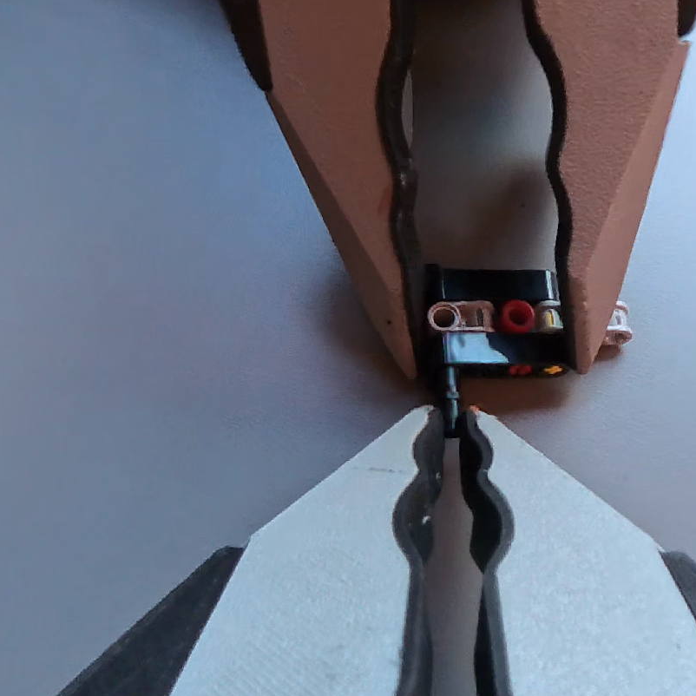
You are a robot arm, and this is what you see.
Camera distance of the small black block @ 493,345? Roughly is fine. Roughly 16 centimeters.
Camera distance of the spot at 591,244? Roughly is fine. Roughly 14 centimeters.
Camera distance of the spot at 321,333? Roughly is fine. Roughly 18 centimeters.
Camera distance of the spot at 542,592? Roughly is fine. Roughly 8 centimeters.
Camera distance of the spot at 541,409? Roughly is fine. Roughly 16 centimeters.
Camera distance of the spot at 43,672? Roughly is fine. Roughly 15 centimeters.
